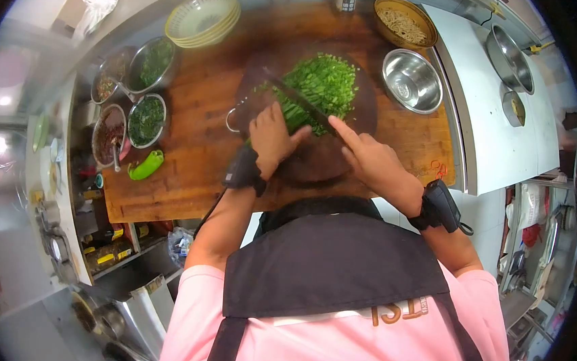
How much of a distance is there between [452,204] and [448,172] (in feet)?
1.245

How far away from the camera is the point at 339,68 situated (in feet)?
1.393

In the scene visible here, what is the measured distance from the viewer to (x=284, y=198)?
0.506 m

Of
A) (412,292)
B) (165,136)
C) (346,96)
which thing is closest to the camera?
(412,292)

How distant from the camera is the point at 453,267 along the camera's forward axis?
215 mm

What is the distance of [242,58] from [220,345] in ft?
1.980

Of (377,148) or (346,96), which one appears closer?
(377,148)

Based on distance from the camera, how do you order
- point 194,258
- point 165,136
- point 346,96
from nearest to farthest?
1. point 194,258
2. point 346,96
3. point 165,136

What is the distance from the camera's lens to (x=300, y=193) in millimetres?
494

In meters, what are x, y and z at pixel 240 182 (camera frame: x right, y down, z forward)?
(-0.074, 0.003, 0.315)

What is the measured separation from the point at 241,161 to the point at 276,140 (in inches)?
3.91

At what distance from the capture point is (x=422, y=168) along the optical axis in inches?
18.61

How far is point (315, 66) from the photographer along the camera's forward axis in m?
0.426

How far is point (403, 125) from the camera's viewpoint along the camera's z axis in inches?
18.07

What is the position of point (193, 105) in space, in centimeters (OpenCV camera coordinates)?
(-26.6, -21.6, 52.3)

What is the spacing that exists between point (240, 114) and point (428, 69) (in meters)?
0.506

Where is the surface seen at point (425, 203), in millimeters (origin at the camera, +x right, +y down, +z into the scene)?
(180, 28, 228)

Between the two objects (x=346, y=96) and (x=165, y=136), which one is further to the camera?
(x=165, y=136)

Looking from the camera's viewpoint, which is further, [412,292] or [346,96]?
[346,96]

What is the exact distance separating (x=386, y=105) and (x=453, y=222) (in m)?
0.353

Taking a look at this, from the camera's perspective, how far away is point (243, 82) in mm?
493

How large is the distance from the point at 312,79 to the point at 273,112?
123 millimetres

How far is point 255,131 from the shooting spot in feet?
1.344
